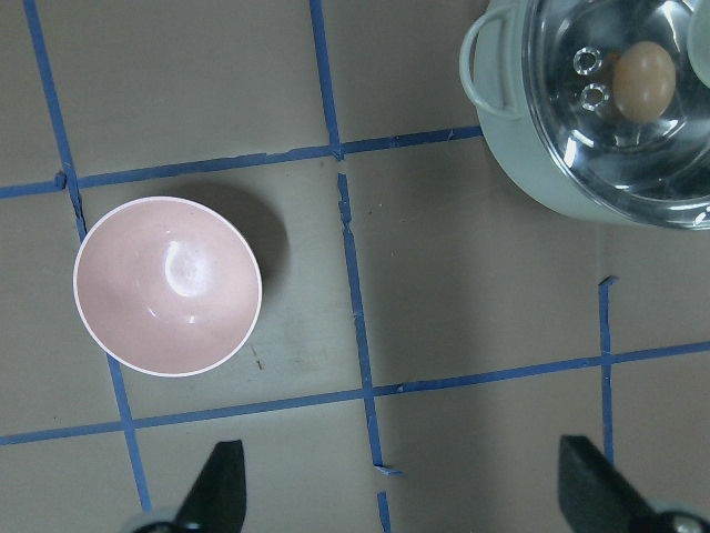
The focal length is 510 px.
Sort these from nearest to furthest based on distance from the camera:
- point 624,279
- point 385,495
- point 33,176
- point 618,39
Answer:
point 618,39
point 33,176
point 624,279
point 385,495

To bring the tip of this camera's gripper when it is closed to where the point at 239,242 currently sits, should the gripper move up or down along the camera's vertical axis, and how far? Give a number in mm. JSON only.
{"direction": "up", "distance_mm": 80}

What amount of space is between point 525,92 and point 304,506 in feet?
1.456

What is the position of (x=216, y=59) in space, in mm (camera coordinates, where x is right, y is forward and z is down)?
(-121, 443, -180)

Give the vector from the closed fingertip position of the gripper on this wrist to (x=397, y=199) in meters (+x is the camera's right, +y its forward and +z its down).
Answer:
(0.024, 0.312, -0.121)

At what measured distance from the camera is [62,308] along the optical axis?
48.1 centimetres

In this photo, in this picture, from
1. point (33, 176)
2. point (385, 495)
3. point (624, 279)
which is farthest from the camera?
point (385, 495)

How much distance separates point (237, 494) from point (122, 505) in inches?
18.72

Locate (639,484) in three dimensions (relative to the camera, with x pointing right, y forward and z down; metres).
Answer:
(0.297, 0.541, 0.228)

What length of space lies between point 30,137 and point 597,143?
484mm

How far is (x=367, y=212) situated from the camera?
0.474m

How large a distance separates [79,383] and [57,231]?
0.485 ft

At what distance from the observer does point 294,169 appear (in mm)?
464

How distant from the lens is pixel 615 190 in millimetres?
350

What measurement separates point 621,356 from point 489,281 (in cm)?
15.7

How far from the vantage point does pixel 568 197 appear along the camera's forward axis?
37.6cm

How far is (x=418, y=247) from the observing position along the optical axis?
1.580 ft

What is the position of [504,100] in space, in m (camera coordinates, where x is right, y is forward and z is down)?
(0.100, 0.352, -0.115)

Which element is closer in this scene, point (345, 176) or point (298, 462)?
point (345, 176)

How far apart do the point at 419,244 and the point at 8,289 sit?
0.385m

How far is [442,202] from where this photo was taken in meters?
0.474

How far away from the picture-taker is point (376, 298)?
0.490 m

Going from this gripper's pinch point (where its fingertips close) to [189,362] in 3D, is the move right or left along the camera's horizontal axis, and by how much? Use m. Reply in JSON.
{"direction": "left", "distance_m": 0.155}

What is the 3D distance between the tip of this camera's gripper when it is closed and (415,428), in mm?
376

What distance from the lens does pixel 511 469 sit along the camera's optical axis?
1.746 feet

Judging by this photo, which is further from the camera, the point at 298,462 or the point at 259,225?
the point at 298,462

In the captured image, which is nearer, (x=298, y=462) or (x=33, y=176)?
(x=33, y=176)
